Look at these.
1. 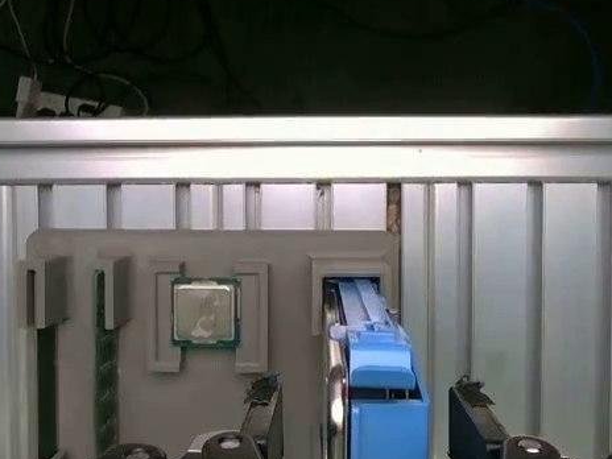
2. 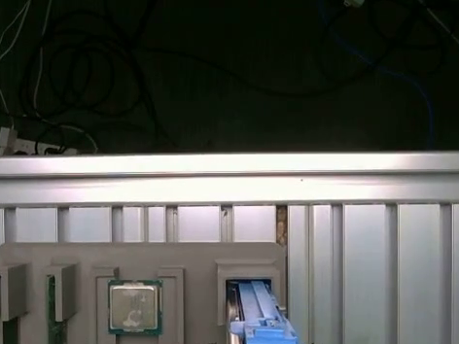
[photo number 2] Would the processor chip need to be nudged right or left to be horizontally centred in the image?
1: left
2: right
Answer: 2
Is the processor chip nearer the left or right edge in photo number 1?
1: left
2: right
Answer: 1
